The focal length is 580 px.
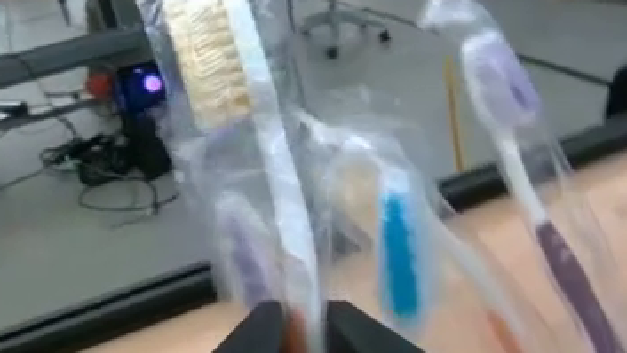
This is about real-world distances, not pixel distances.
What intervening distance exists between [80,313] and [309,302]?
24.8 cm

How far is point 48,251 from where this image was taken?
1.920m

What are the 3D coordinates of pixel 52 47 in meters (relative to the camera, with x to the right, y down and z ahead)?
(-1.058, -0.526, 2.266)

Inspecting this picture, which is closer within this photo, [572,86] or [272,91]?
[272,91]

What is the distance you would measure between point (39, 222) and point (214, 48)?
7.308 feet

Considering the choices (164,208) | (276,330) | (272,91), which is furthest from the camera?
(164,208)

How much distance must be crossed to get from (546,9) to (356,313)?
4.117 m

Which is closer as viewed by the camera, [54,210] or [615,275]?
[615,275]

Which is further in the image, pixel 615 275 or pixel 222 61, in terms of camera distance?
pixel 615 275

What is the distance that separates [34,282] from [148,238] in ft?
1.305

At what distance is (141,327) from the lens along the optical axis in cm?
32.4

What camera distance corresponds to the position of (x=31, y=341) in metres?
0.297

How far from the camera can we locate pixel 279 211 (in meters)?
0.120

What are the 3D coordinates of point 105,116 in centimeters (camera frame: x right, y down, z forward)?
(-96.4, -28.0, 260.3)

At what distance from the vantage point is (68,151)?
99.46 inches

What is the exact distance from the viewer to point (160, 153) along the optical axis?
2.347m

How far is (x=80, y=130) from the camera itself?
2.702m

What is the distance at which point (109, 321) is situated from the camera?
0.314 meters

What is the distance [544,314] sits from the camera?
313 mm

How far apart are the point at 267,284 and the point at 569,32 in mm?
3646

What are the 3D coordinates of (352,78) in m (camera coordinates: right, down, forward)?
(0.193, -0.505, 3.106)

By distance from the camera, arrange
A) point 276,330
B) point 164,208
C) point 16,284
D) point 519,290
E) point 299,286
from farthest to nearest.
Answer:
point 164,208 > point 16,284 > point 519,290 > point 299,286 > point 276,330

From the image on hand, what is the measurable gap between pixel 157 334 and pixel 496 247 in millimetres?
214
